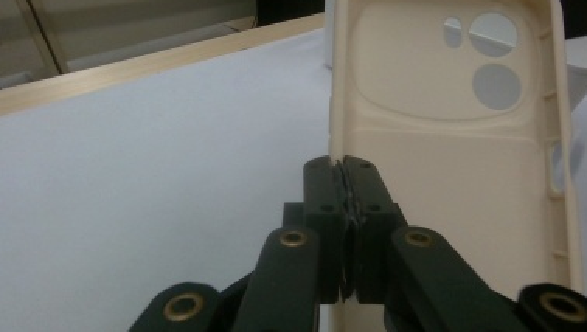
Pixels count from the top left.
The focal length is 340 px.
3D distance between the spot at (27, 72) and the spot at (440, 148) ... 1.56 m.
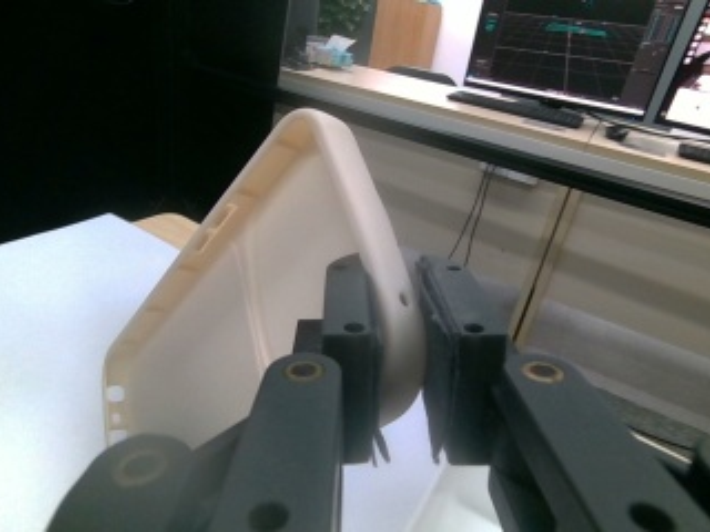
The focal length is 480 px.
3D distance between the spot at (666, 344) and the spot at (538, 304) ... 0.37 m.
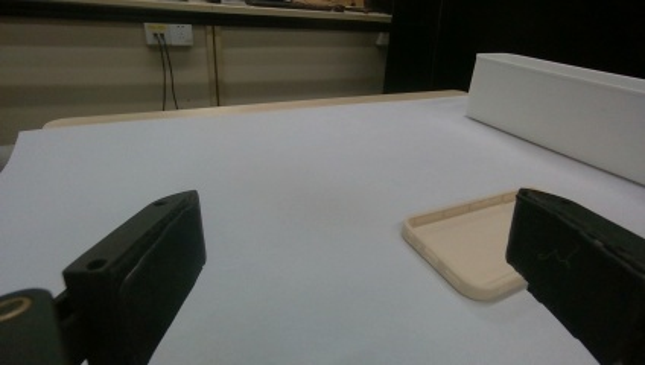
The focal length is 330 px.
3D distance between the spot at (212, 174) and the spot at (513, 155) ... 0.36 m.
